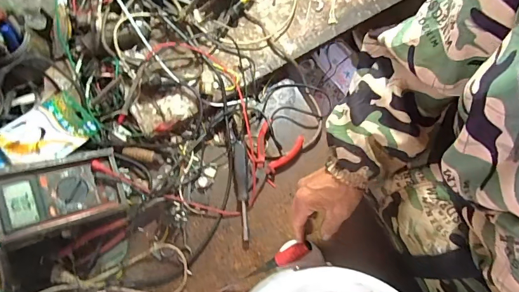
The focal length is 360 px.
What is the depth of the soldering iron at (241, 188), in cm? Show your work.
Opposite edges: (239, 140), (246, 249)
True size across the line of sight ≈ 18.5 cm
Size in pixels = √((246 - 239)² + (249 - 140)²) = 109 px
Distance = focal length × true size / size in pixels = 360 × 18.5 / 109 = 61.1 cm
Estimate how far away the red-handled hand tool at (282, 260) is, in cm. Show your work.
Opposite edges: (245, 277), (310, 244)
True size across the line of sight ≈ 11.2 cm
Size in pixels = √((310 - 245)² + (277 - 244)²) = 73 px
Distance = focal length × true size / size in pixels = 360 × 11.2 / 73 = 55.2 cm
